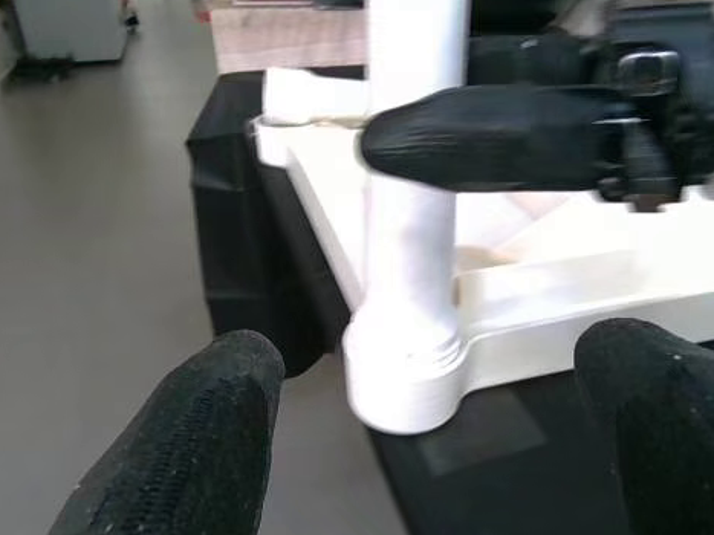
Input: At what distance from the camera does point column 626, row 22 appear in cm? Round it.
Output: 16
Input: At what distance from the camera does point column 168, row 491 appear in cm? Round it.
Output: 6
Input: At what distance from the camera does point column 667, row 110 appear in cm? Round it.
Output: 16
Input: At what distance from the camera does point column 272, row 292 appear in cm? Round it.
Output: 92
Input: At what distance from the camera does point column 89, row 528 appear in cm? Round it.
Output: 6
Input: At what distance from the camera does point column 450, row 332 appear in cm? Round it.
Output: 26
